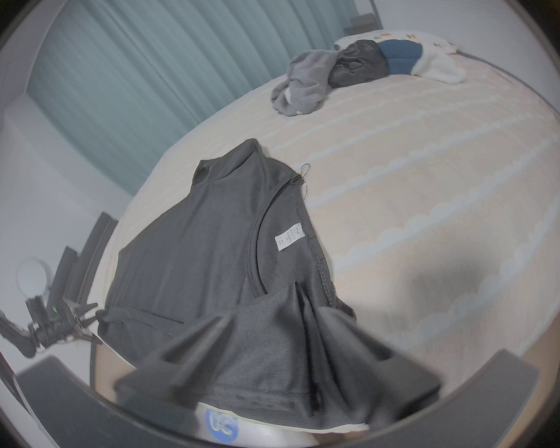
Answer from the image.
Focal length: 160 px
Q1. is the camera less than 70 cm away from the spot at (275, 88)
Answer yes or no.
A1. Yes.

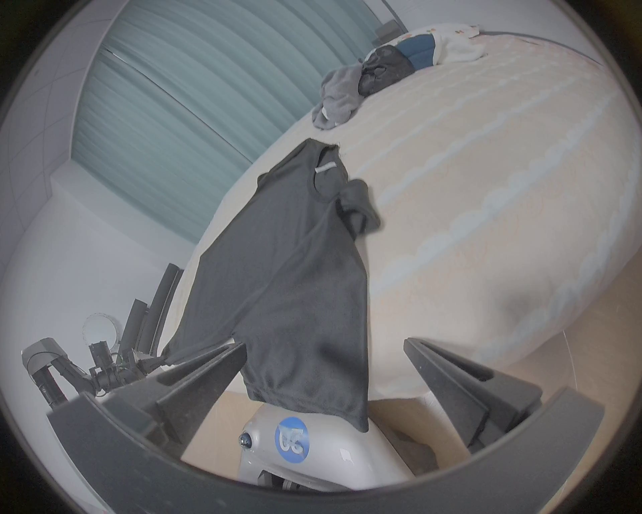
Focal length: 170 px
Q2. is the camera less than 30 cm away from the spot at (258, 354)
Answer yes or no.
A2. Yes.

